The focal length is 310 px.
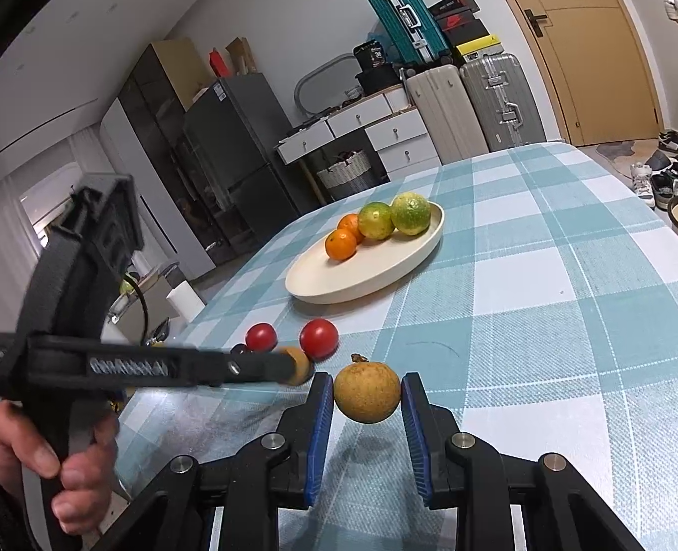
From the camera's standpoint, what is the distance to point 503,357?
0.541 feet

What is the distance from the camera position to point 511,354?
6.44 inches

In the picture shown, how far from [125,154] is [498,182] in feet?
12.522

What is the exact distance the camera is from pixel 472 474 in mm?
55

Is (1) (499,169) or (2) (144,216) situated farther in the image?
(2) (144,216)

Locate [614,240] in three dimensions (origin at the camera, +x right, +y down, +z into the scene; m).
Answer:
(0.241, -0.040, 0.190)

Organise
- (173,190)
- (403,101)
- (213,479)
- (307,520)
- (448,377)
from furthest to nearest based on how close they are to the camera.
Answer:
(173,190) > (403,101) > (448,377) > (307,520) > (213,479)

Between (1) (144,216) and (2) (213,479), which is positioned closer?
(2) (213,479)

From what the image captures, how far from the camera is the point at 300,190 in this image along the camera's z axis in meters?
2.363

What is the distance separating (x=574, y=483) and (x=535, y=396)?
4.12 inches

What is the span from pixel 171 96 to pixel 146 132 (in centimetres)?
55.8

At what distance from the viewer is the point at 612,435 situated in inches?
3.42

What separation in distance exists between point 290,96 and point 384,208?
7.906 ft

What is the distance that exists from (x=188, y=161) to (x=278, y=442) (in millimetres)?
3145

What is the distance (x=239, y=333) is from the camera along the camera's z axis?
40.2 cm

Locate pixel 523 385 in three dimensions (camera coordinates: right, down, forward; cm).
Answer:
(10.2, 6.0, 14.1)

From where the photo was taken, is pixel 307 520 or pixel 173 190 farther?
pixel 173 190

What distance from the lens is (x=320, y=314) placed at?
32.7 cm

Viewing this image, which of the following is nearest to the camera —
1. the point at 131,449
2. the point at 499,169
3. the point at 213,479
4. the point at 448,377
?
the point at 213,479

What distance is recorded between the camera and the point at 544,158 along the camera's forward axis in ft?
1.389

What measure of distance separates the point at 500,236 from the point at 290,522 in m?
0.307

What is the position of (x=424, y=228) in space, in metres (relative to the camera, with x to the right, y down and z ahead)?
(0.100, -0.058, 0.354)

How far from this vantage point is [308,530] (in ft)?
0.413
